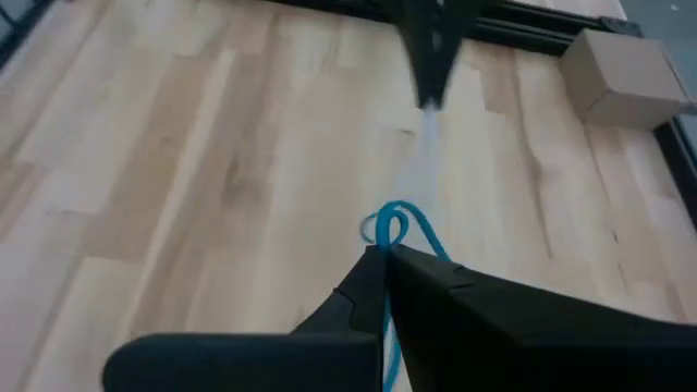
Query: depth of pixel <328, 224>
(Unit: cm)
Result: ~31.6 cm
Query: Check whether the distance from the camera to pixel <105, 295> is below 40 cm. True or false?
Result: True
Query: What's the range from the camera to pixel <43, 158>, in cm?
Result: ~30.1 cm
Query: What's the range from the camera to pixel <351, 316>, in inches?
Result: ~2.5 in
